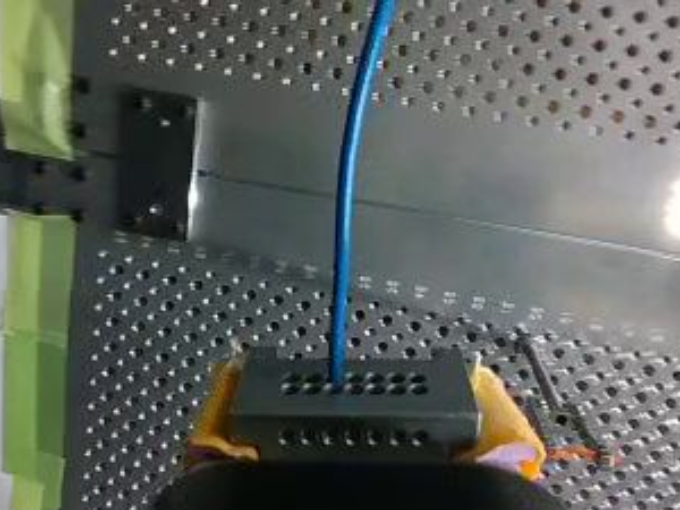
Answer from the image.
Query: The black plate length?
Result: 9.9cm.
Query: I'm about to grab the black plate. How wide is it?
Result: 5.4cm.
